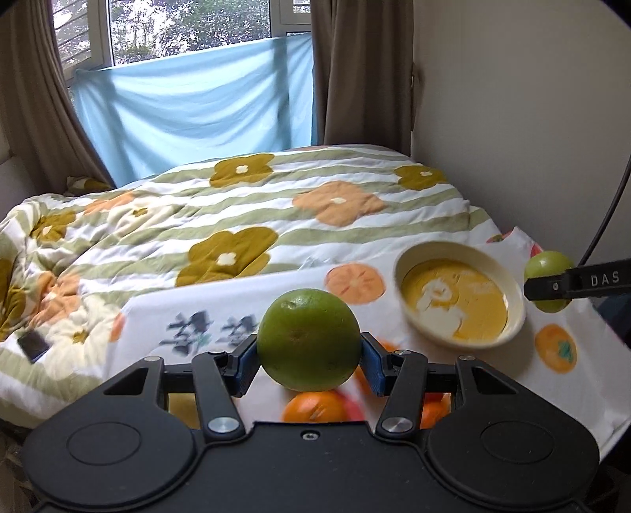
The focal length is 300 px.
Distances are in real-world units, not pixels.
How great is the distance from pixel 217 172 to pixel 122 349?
3.254 ft

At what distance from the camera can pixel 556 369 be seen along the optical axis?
0.282 metres

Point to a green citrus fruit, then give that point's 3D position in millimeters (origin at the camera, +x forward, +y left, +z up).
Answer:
(309, 336), at (122, 1, -26)

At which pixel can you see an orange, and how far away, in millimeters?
(313, 407), 238 millimeters

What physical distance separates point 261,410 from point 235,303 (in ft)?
0.525

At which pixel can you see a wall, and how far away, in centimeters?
[512, 118], 76.6 centimeters

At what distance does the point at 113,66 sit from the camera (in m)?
0.981

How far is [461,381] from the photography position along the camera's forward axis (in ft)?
0.265

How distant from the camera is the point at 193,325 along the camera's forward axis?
0.366 m

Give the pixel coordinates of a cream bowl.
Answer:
[508, 276]

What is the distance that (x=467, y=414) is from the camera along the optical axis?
2.41 inches

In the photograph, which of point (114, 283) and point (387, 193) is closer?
point (114, 283)

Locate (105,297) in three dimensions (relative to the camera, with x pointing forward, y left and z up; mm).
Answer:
(675, 573, -65)

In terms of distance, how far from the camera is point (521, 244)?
1.482 ft

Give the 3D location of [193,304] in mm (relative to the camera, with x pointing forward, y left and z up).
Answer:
(394, 166, -42)

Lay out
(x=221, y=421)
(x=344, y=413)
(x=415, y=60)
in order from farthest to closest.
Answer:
(x=415, y=60) → (x=344, y=413) → (x=221, y=421)

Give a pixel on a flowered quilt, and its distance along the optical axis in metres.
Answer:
(236, 205), 0.957 metres

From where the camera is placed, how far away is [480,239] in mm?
768

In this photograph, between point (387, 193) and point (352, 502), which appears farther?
point (387, 193)

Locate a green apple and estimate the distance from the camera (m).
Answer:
(546, 264), 0.186 m

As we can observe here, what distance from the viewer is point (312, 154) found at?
3.951 ft

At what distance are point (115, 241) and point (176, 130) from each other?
2.676ft

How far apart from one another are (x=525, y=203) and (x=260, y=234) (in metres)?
0.932
